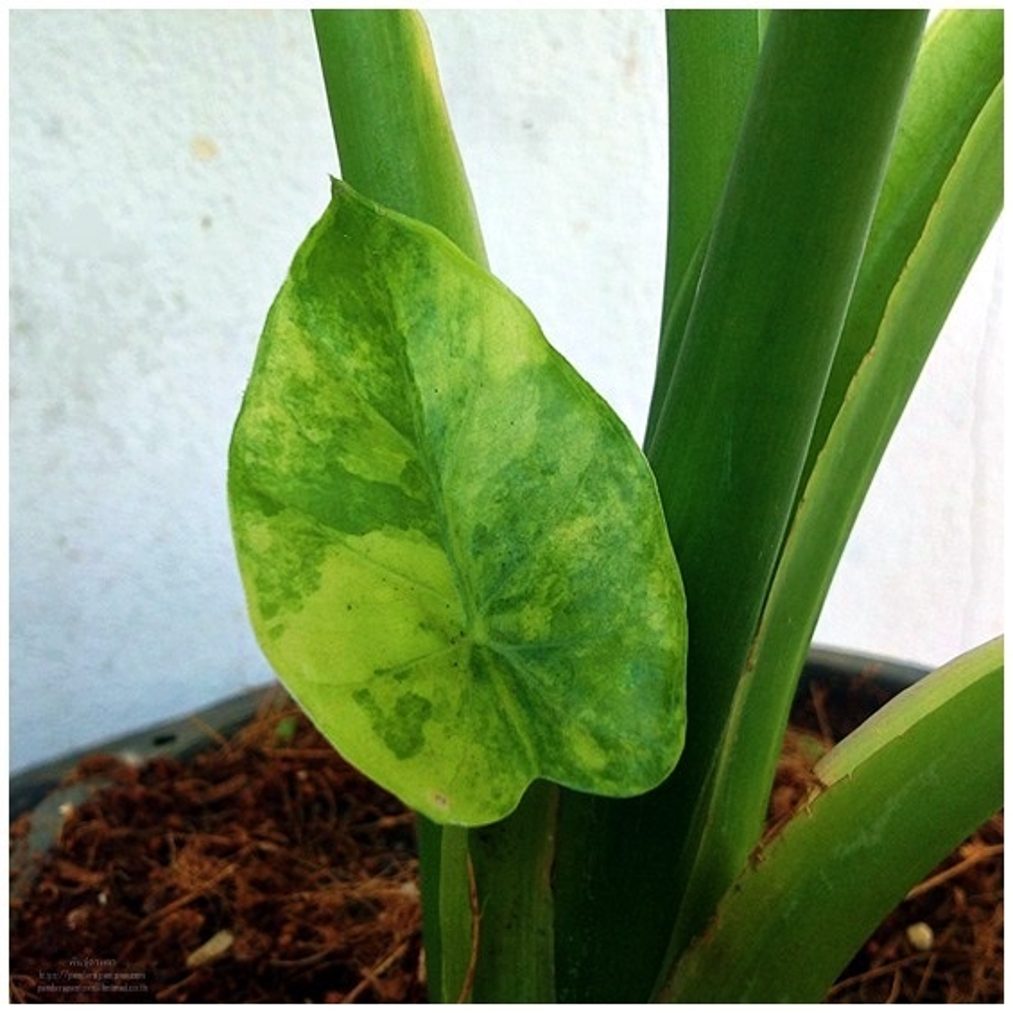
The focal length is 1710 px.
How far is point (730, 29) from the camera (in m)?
0.411
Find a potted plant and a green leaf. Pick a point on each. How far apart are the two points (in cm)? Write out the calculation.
Potted plant: at (603, 549), depth ≈ 34.9 cm
Green leaf: at (450, 531), depth ≈ 35.7 cm
Gap across the image ≈ 3.2 cm
Depth gap = 35.7 - 34.9 = 0.8 cm
Total distance = √(gap across the image² + depth gap²) = √(3.2² + 0.8²) = 3.3 cm
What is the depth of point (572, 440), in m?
0.347
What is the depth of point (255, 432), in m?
0.347
